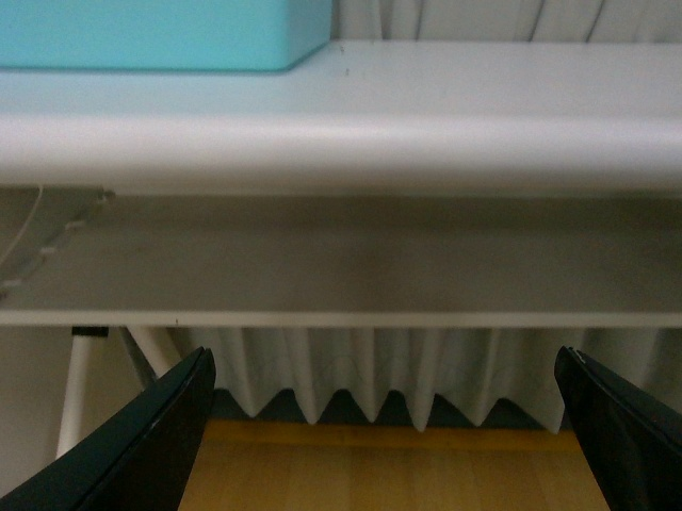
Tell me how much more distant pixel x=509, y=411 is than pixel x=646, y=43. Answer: 14.4in
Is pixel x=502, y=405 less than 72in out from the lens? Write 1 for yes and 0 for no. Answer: 1
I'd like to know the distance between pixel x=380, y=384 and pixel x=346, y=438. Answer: 5.2in
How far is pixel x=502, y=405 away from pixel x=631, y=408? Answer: 35.4in
